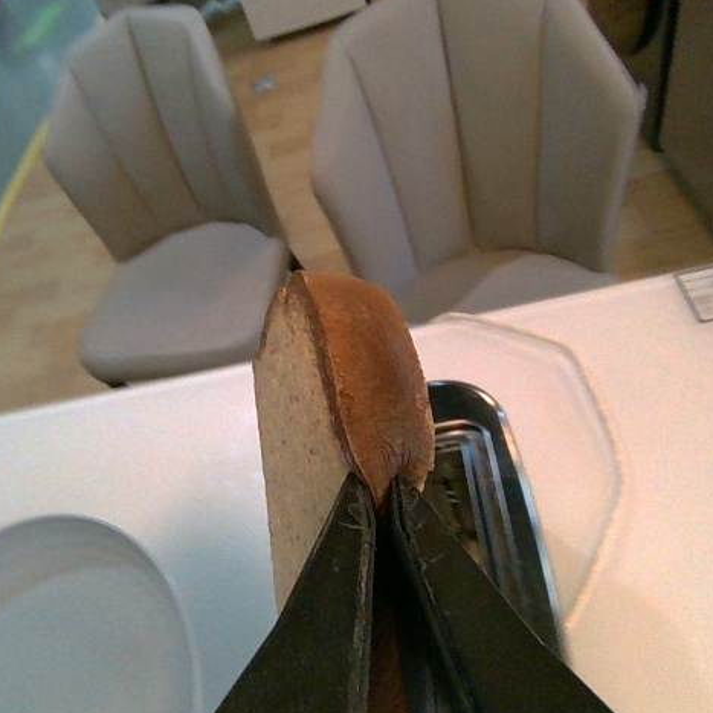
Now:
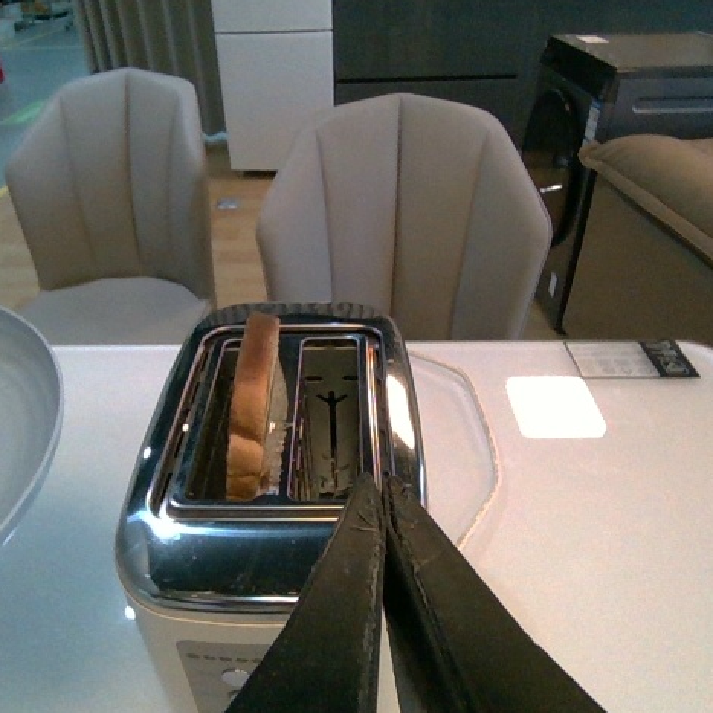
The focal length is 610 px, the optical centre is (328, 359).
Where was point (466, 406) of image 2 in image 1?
[576, 388]
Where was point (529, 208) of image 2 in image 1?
[608, 82]
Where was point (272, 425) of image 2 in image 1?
hidden
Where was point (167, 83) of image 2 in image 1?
[170, 16]
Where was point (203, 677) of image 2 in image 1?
out of view
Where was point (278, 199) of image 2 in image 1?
[327, 142]
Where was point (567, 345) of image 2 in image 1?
[678, 277]
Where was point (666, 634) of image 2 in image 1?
out of view
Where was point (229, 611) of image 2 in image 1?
out of view
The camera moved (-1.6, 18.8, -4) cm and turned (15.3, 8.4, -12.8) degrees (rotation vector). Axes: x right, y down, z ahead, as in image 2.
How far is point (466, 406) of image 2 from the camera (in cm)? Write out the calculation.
Match in image 1: (576, 388)
Lens distortion: small
With the camera's turn undone = (576, 388) rotated by (-15.3, -8.4, 12.8) degrees = (458, 597)
Parallax in y = 597 - 406 = 191 px
Pixels from centre = 597 - 359 = 238 px
Depth = (focal length · move down - pixels from centre · move ahead) / parallax = (610 · 18.8 - 238 · (-4)) / 191 = (11468 - (-952)) / 191 = 12420 / 191 = 65.0 cm
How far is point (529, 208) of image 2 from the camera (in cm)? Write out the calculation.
Match in image 1: (608, 82)
Lens distortion: small
With the camera's turn undone = (608, 82) rotated by (-15.3, -8.4, 12.8) degrees = (522, 319)
Parallax in y = 319 - 208 = 111 px
Pixels from centre = 319 - 359 = -40 px
Depth = (focal length · move down - pixels from centre · move ahead) / parallax = (610 · 18.8 - (-40) · (-4)) / 111 = (11468 - 160) / 111 = 11308 / 111 = 101.9 cm
